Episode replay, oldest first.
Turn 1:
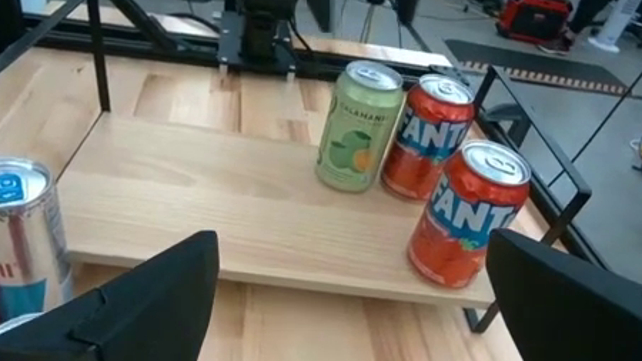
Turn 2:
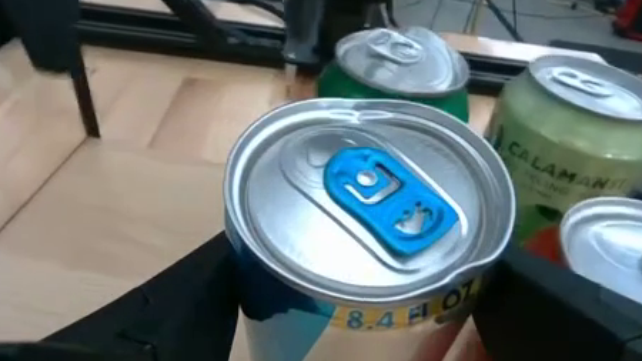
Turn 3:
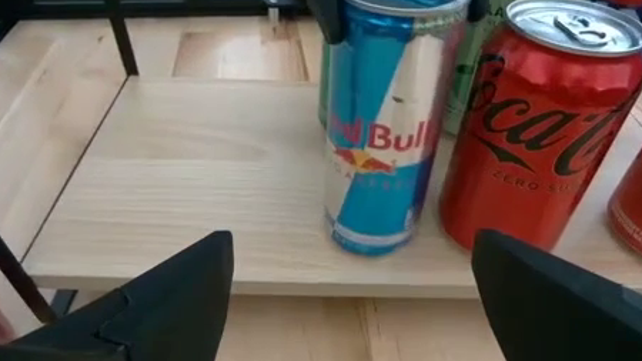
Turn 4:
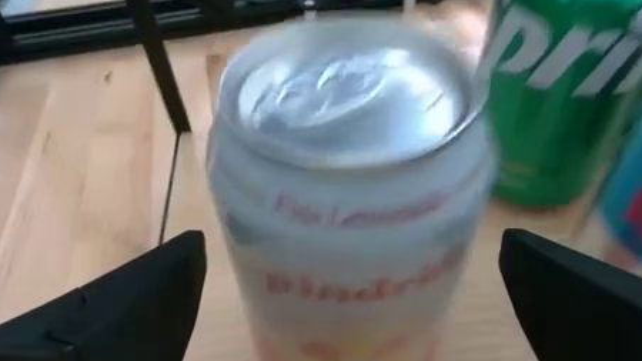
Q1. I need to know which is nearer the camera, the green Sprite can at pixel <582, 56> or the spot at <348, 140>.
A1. the spot at <348, 140>

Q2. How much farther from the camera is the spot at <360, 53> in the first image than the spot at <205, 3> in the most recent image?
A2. 404 mm

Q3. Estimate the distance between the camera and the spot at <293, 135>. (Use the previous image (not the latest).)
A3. about 322 mm

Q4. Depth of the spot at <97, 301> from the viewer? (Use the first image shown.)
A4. about 70 mm

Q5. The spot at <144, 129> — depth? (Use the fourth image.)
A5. about 356 mm

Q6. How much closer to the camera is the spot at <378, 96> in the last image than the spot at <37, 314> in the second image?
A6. 108 mm

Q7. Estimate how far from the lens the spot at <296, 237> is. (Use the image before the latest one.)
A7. about 256 mm

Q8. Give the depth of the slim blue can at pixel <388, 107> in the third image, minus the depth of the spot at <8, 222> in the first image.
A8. -88 mm

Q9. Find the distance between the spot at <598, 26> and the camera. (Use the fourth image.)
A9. about 155 mm

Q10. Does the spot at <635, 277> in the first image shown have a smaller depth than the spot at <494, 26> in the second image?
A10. yes

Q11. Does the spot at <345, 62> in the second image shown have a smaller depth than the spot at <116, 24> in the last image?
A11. yes

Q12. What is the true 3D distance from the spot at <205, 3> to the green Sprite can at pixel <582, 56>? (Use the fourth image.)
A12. about 369 mm

